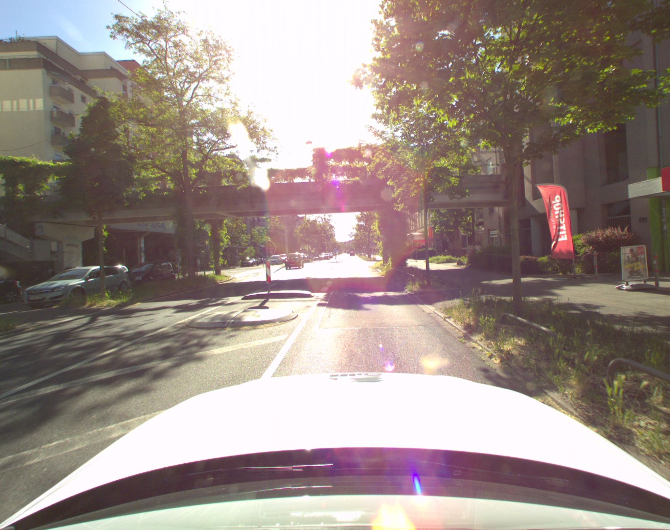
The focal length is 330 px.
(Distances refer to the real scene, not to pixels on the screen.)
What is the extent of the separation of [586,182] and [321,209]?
17.3m

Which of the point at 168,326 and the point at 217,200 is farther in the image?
the point at 217,200

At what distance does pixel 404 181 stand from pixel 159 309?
9307mm

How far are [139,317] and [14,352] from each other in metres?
3.20

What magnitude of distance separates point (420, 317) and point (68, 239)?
93.5 ft

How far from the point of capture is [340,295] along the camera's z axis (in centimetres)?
1158

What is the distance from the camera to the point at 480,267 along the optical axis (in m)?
17.5

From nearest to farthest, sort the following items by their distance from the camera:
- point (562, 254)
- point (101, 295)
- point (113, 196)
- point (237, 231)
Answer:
point (562, 254) → point (113, 196) → point (101, 295) → point (237, 231)

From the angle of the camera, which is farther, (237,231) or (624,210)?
(237,231)

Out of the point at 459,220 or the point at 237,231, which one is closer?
the point at 459,220

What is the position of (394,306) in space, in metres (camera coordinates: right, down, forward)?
(1.63, 1.10, 8.86)

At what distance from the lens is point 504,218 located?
87.1ft

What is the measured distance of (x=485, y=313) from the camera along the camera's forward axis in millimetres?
6137

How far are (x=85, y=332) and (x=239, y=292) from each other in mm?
6636

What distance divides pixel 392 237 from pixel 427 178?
10.6 m

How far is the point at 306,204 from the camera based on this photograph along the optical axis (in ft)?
74.1

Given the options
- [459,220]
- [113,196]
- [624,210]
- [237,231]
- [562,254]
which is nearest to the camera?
[562,254]

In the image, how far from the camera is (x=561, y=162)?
14791 millimetres

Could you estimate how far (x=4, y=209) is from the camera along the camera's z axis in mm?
22609

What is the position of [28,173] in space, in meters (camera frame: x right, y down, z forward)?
(-20.04, -5.99, 22.33)

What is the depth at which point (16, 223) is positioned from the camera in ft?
75.6

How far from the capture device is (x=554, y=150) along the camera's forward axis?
17.3 ft

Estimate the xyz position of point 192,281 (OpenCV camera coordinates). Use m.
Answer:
(-7.66, 0.83, 18.22)
